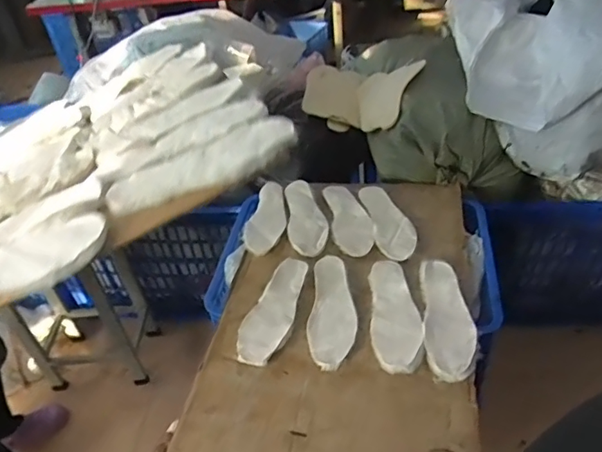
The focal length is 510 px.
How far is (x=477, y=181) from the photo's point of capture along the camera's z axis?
132.7cm

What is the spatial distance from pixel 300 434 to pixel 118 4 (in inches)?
87.43

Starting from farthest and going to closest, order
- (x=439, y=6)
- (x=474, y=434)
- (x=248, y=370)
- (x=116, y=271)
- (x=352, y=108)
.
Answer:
(x=439, y=6)
(x=116, y=271)
(x=352, y=108)
(x=248, y=370)
(x=474, y=434)

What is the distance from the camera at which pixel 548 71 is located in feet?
3.580

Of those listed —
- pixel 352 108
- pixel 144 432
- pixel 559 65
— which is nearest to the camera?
pixel 559 65

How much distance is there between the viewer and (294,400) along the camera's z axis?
854mm

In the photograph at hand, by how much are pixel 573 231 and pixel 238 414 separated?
1.010 metres

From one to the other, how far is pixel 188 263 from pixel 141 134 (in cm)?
85.4

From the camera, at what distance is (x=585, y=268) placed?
1453mm

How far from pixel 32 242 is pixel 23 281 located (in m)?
0.060

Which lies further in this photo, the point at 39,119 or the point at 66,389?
the point at 66,389

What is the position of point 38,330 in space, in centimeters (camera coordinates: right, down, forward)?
(-86.7, 34.5, 165.9)

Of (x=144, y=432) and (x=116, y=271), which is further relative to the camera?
(x=116, y=271)

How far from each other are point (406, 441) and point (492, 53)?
849 millimetres

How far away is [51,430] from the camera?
1.496 meters

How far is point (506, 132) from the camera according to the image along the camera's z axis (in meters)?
1.239

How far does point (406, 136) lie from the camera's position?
1.279m

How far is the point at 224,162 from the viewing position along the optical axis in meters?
0.662

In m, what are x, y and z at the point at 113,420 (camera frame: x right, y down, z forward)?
(-0.565, 0.587, 1.512)

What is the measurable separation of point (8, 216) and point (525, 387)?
1625 millimetres

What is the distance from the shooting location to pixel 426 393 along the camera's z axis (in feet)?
2.757

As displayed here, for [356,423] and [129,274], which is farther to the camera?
[129,274]

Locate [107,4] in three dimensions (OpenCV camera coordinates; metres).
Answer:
(-0.896, -1.025, 2.334)
